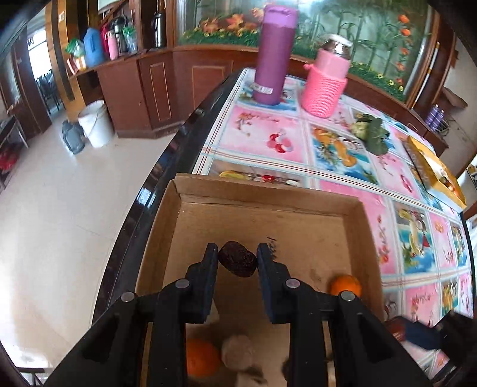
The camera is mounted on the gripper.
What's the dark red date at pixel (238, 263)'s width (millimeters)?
28
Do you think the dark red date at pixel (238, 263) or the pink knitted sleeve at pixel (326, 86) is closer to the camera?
dark red date
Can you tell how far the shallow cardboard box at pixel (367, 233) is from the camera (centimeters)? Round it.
15
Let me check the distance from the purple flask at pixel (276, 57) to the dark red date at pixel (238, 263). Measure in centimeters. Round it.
34
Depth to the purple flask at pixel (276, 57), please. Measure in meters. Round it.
0.25
